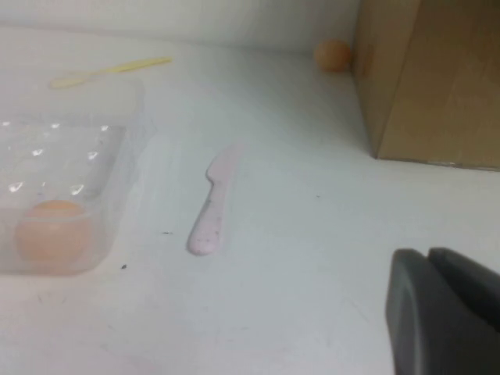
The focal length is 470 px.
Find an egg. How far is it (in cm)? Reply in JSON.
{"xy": [332, 54], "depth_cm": 62.8}
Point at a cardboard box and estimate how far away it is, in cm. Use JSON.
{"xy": [426, 66], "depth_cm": 40.7}
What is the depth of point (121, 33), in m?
0.684
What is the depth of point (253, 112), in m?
0.547
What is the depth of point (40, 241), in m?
0.323
